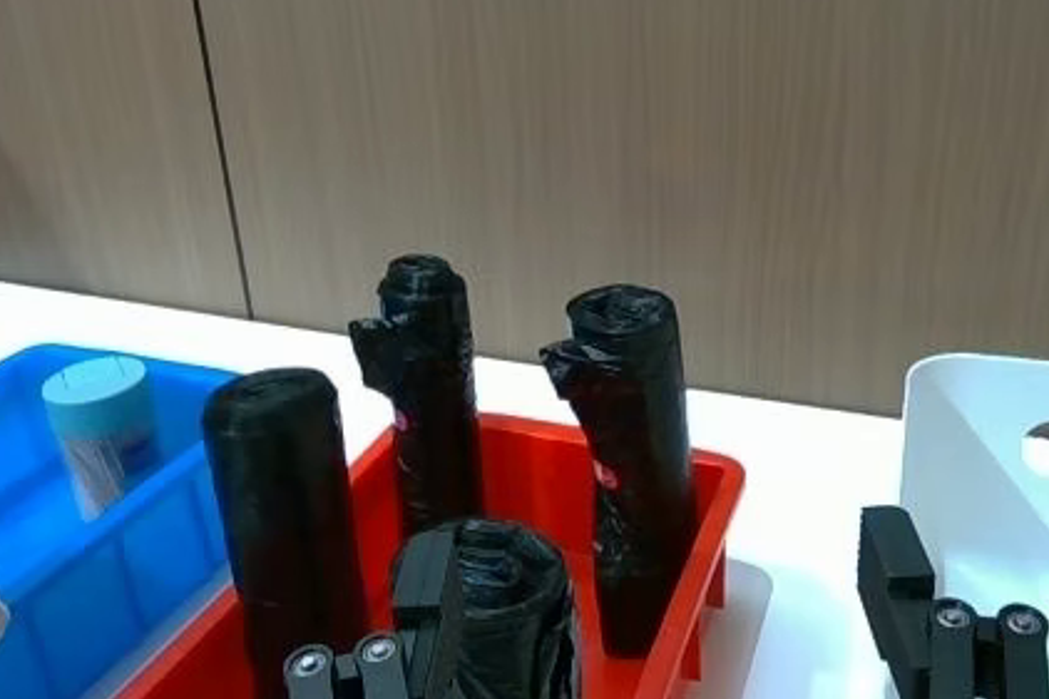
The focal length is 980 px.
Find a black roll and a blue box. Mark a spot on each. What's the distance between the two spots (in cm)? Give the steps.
Black roll: at (274, 429), depth: about 32.3 cm
Blue box: at (85, 588), depth: about 40.8 cm
Gap across the image: about 14.0 cm
Depth gap = 40.8 - 32.3 = 8.5 cm
Distance = sqrt(gap across the image^2 + depth gap^2) = sqrt(14.0^2 + 8.5^2) = 16.4 cm
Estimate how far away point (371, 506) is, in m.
0.459
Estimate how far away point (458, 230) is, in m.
0.680
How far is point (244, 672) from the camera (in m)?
0.376
